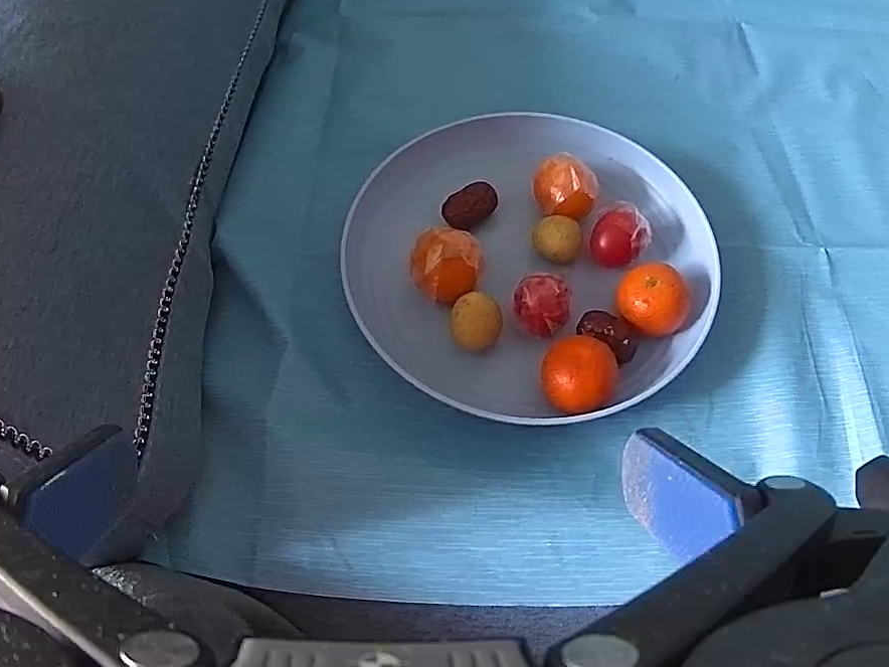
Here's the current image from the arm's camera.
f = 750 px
Moving your eyes upward from the bottom of the picture, which do you hit first: the wrapped red fruit located at [543, 306] or the wrapped orange located at [564, 184]?
A. the wrapped orange B. the wrapped red fruit
Answer: B.
Someone mistakenly called the bigger of these two the smaller one. Which did they call smaller, the bare mandarin located at [654, 299] or the pale blue plate located at [397, 195]?
A. the bare mandarin B. the pale blue plate
Answer: B.
Which horizontal direction in the image must a gripper holding the dark date go to deliver it to the bare mandarin located at [654, 299], right or left?
A. right B. left
Answer: A.
Which direction, left or right as seen in the image, should the dark date be nudged to get it farther from the bare mandarin located at [654, 299]?
A. left B. right
Answer: A.
If I push the blue cloth located at [860, 103] from its right side, will it move toward the centre or away from the centre of the photo?
A. toward the centre B. away from the centre
Answer: A.
